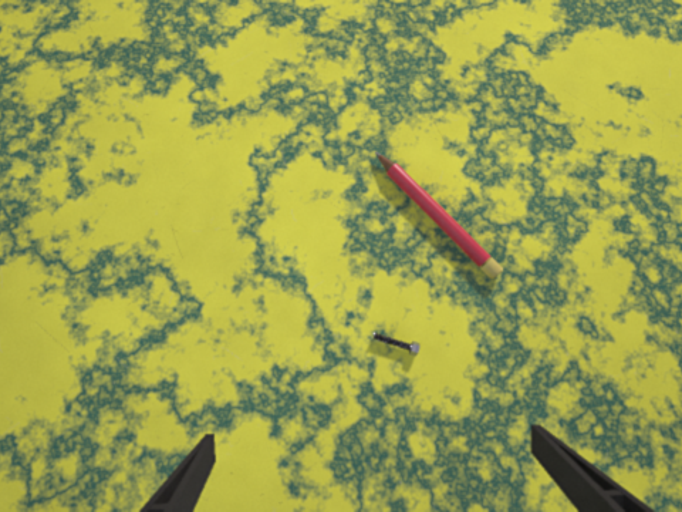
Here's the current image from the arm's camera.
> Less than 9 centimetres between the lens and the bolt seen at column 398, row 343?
No
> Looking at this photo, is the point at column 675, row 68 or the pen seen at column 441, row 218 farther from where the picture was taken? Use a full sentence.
Of the point at column 675, row 68 and the pen seen at column 441, row 218, the one sitting further away is the point at column 675, row 68.
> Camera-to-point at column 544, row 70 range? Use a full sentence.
The point at column 544, row 70 lies at roughly 26.9 centimetres from the camera.
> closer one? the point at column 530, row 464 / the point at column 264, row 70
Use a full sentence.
Of the point at column 530, row 464 and the point at column 264, row 70, the lower depth value goes to the point at column 530, row 464.
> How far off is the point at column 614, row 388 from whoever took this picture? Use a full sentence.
From the viewpoint of this photo, the point at column 614, row 388 is 21.9 centimetres away.
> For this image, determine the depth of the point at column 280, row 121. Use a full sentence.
The distance between the lens and the point at column 280, row 121 is 25.6 centimetres.
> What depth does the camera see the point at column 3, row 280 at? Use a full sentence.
From the viewpoint of this photo, the point at column 3, row 280 is 22.7 centimetres away.
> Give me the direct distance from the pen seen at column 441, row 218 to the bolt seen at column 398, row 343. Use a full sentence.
The direct distance between the pen seen at column 441, row 218 and the bolt seen at column 398, row 343 works out to 7.1 centimetres.
